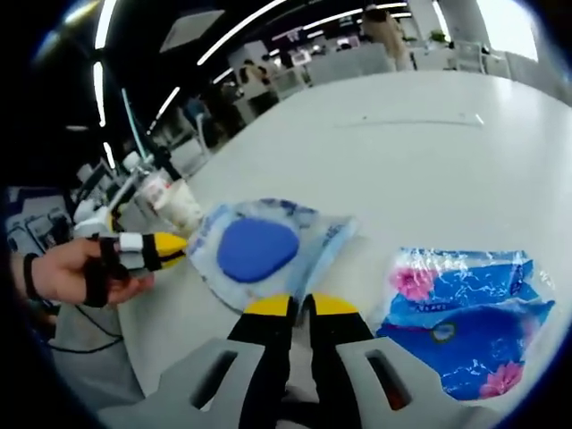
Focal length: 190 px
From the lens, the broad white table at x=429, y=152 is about 189 millimeters away.
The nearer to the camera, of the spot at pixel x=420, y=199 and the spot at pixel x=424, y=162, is the spot at pixel x=420, y=199.
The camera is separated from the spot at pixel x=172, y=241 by 206 millimeters.
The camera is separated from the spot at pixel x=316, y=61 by 789 millimeters.
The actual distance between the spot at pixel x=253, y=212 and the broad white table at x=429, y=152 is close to 239 millimeters.
